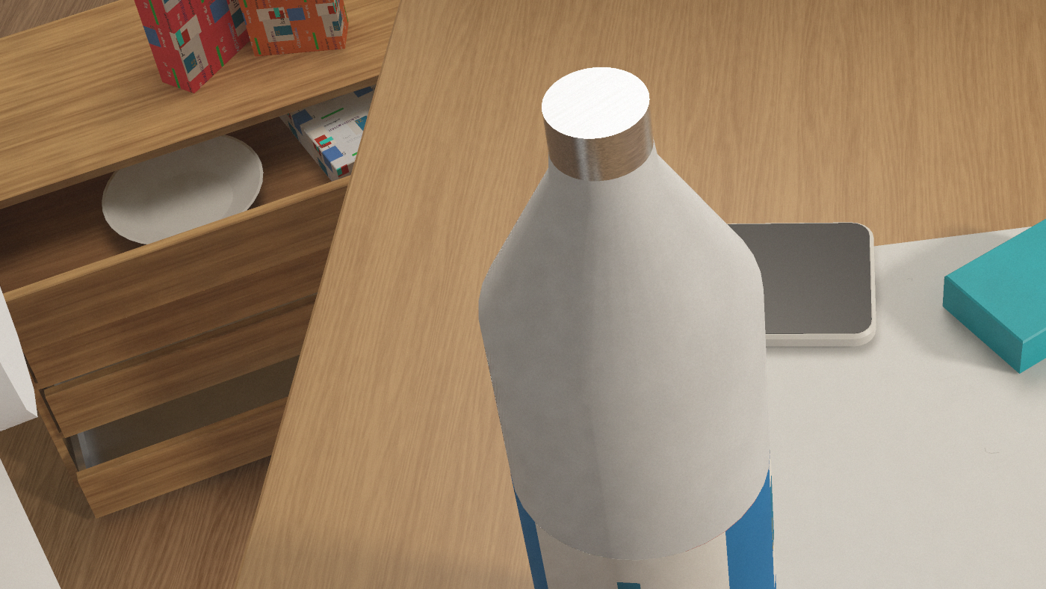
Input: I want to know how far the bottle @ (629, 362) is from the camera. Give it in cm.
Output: Approximately 52.9cm.
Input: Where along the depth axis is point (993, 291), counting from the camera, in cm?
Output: Approximately 82.7cm.
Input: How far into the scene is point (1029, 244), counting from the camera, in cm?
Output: Approximately 84.4cm.
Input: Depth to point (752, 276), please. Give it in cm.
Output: Approximately 55.4cm.
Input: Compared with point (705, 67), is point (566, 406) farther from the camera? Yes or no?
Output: No.
